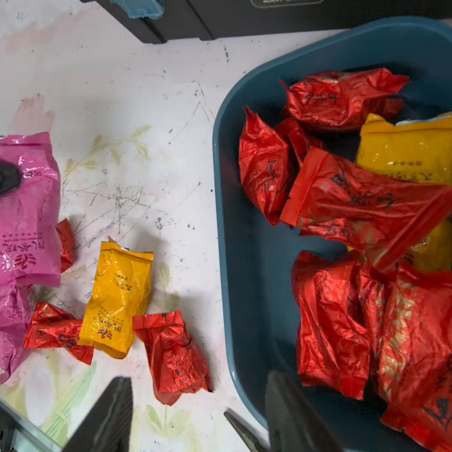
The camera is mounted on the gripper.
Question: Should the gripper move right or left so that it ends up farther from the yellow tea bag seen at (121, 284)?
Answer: right

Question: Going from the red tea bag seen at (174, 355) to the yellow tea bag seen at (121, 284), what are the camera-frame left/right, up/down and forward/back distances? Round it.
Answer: left: 2 in, up: 2 in, forward: 1 in

